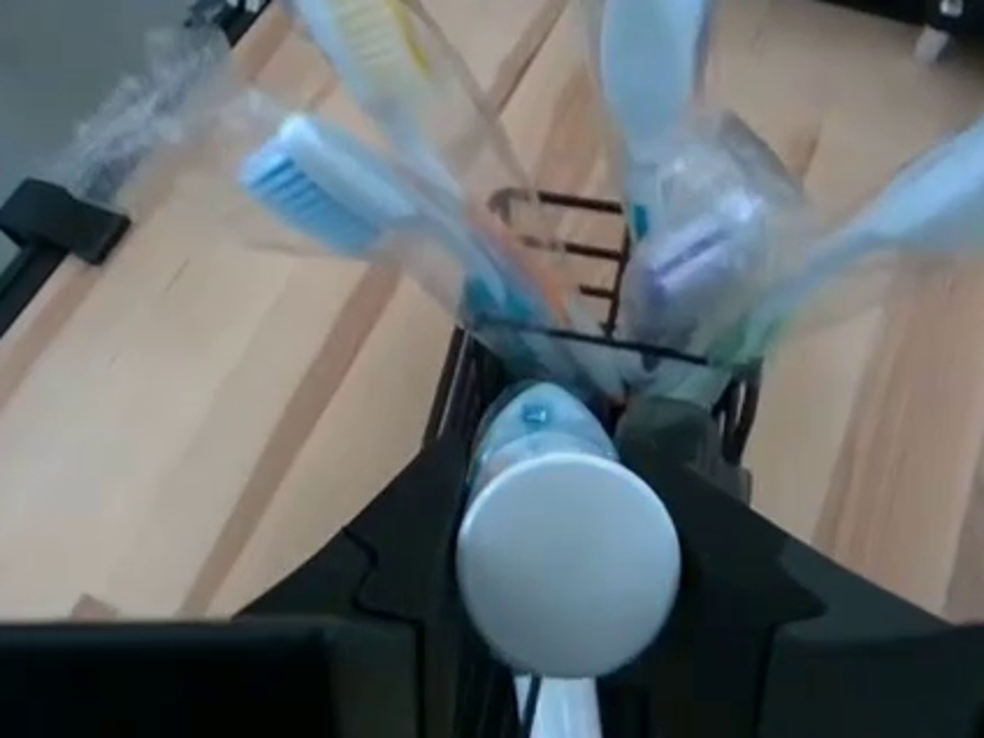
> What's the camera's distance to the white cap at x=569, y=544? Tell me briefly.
In camera coordinates, the white cap at x=569, y=544 has a depth of 7.4 cm.
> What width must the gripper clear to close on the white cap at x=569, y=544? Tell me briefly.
From the image, the width of the white cap at x=569, y=544 is estimated at 2.2 cm.
